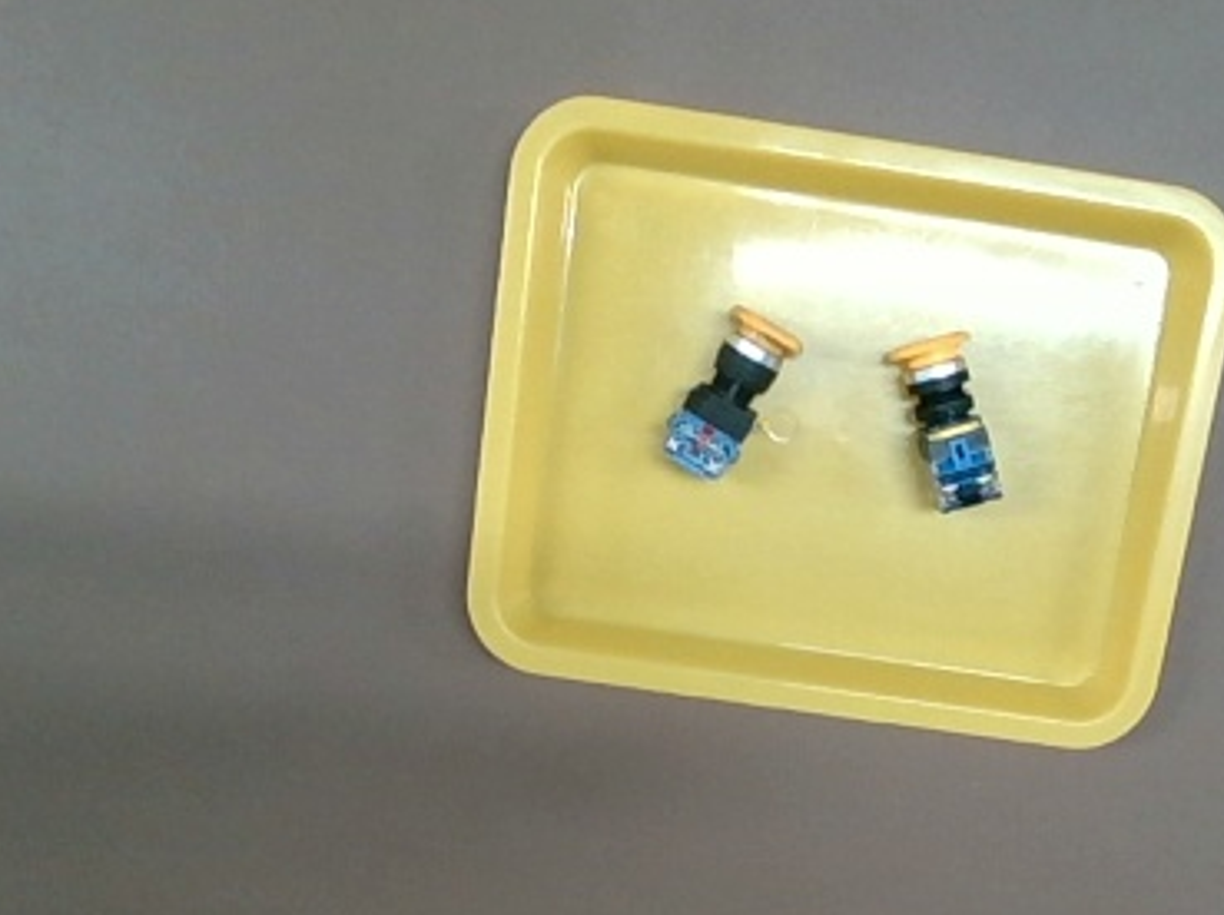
In this image, is the yellow tray narrower than 50 cm? Answer yes or no. -> Yes
